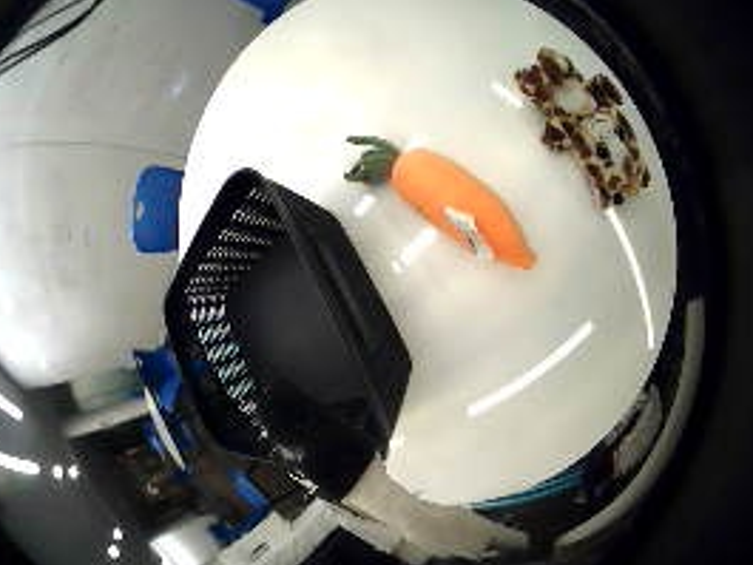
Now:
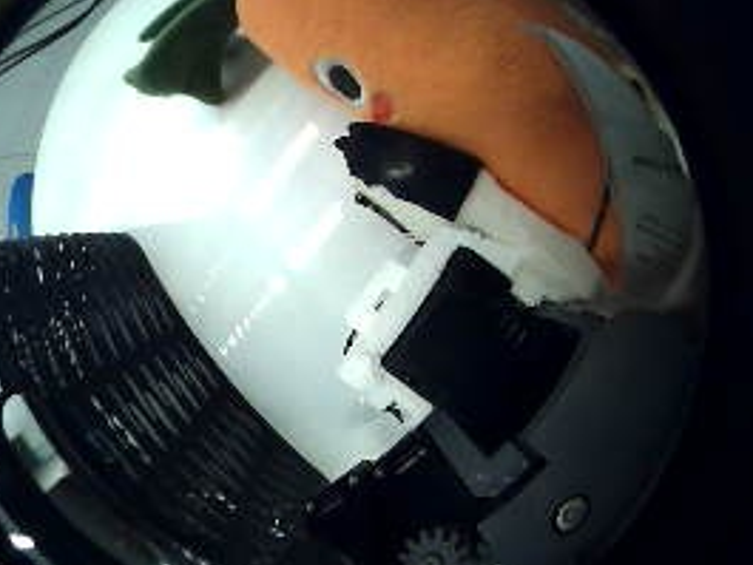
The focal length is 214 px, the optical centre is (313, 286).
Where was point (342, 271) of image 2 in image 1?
[424, 231]
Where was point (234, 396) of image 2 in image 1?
[371, 284]
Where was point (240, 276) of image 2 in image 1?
[385, 232]
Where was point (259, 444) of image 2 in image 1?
[380, 306]
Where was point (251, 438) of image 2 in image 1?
[377, 301]
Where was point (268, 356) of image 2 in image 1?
[391, 266]
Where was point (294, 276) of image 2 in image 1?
[407, 232]
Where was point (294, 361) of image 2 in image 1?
[402, 268]
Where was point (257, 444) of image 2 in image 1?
[379, 305]
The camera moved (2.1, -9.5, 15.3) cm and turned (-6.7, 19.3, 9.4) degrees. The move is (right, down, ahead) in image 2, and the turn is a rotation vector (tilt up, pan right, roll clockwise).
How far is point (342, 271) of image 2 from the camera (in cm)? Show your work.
Match in image 1: (424, 231)
Lens distortion: too large to triangulate
Depth by eye ≈ 8.1 cm
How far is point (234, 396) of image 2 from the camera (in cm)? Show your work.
Match in image 1: (371, 284)
Lens distortion: too large to triangulate
Depth by eye ≈ 10.3 cm
